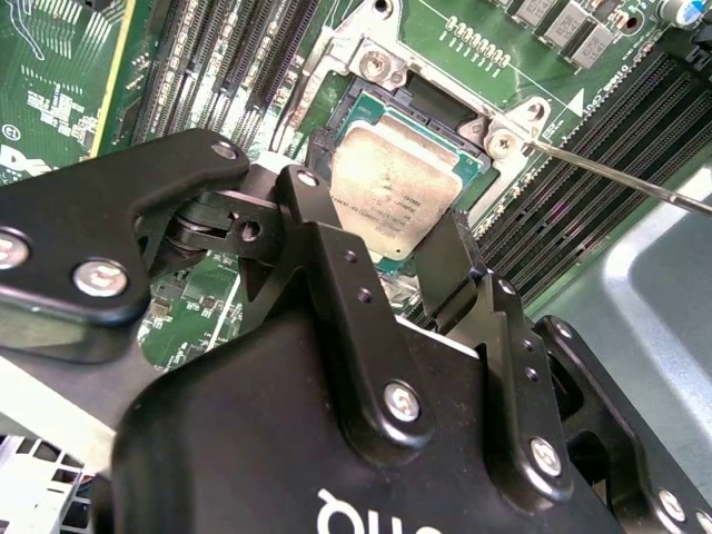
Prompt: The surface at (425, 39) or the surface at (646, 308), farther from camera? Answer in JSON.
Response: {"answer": "surface at (646, 308)"}

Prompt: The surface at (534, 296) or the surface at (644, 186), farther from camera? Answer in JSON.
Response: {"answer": "surface at (534, 296)"}

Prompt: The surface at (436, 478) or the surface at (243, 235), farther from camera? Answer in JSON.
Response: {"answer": "surface at (243, 235)"}

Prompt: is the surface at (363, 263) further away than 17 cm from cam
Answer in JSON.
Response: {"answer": false}

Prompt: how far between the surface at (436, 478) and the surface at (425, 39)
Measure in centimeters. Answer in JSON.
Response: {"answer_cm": 11.3}

